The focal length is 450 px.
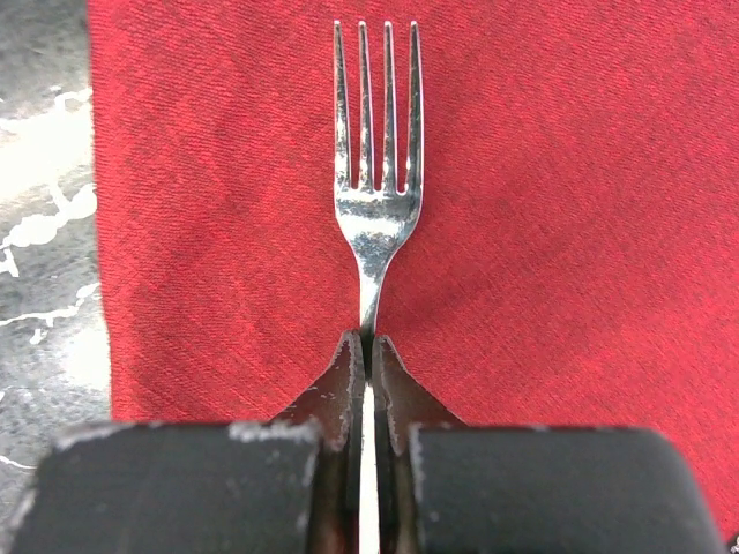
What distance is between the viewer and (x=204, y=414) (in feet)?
0.49

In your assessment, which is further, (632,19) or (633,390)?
(633,390)

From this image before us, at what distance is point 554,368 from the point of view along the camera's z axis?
17.2 centimetres

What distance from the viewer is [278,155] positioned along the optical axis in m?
0.14

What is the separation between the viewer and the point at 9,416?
151mm

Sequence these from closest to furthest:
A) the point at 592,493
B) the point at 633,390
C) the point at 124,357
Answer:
the point at 592,493, the point at 124,357, the point at 633,390

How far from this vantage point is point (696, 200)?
166 millimetres

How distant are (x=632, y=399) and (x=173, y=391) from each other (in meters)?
0.17

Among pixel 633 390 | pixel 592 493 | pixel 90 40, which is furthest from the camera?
pixel 633 390

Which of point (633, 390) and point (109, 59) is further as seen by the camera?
point (633, 390)

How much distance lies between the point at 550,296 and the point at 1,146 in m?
0.18

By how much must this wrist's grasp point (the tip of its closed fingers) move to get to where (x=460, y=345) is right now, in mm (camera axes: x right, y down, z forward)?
(33, 4, 15)

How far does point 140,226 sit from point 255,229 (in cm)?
3.3

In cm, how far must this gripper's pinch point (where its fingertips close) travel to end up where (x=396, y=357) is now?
3.3

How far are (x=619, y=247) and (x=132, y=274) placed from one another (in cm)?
16.5

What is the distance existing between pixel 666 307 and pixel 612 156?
0.210 feet

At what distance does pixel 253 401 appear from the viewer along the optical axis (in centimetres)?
15.4

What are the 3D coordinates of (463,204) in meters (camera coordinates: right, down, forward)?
(0.030, -0.026, 0.152)

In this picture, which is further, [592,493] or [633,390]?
[633,390]

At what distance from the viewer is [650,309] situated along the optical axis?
173 mm

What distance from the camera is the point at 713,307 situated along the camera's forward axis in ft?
0.58

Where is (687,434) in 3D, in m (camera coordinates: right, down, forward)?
(0.132, 0.064, 0.189)

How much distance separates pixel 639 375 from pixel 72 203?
212 mm

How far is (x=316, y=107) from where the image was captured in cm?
13.6

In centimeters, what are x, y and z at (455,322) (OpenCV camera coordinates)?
(2.9, 1.5, 16.2)

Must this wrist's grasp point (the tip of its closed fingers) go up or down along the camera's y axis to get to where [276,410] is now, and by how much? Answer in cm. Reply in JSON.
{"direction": "down", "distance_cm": 2.5}

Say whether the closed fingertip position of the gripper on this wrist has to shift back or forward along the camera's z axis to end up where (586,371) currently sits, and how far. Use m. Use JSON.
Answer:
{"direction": "forward", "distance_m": 0.025}
